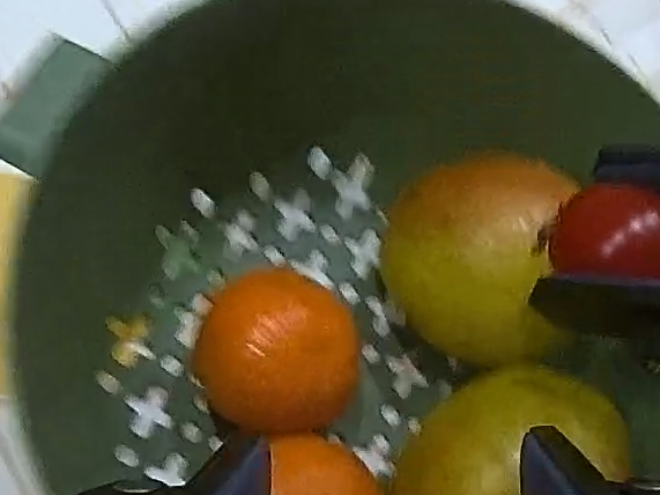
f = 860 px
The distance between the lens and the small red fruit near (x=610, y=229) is 18.5 cm.
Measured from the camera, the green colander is 25.2 cm away.
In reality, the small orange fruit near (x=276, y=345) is 4.2 cm wide.
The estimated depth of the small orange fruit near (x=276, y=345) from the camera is 21.1 cm.
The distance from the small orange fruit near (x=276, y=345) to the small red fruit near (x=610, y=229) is 8.6 cm.
